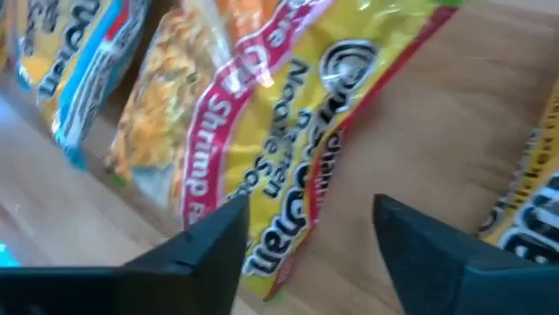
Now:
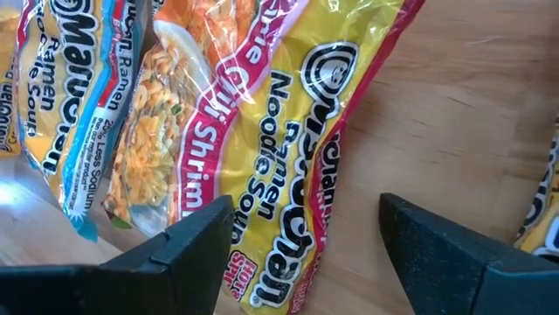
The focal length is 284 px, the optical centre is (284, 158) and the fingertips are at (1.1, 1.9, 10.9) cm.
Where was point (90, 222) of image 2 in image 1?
[81, 152]
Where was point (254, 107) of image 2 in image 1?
[270, 89]
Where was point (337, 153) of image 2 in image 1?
[337, 143]
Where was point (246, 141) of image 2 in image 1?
[258, 121]
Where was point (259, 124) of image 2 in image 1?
[273, 107]
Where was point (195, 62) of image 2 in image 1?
[216, 34]
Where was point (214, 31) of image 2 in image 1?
[239, 5]
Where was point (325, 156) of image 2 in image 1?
[327, 144]
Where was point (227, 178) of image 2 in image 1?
[235, 152]
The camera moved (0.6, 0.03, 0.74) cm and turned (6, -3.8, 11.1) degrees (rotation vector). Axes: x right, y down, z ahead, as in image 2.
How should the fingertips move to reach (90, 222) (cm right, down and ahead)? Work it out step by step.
Same point in image 1: (81, 152)
Lens distortion: small
Without the rotation = (81, 152) rotated by (-6, 3.8, -11.1) degrees = (112, 217)
Parallax in x = 112 - 90 = 22 px
Pixels from centre = 112 - 284 = -172 px
Depth = (focal length * move right - pixels from centre * move ahead) / parallax = (284 * 0.6 - (-172) * 0.74) / 22 = (170.4 - (-127.28)) / 22 = 297.68 / 22 = 13.5 cm
Right of the camera ~ -9.4 cm
Down from the camera ~ 3.1 cm
From the fingertips = (right, down, depth) - fingertips = (-9.4, 3.1, 13.5) - (1.1, 1.9, 10.9) = (-10.5, 1.2, 2.6) cm
Would the fingertips close on that exact spot? no
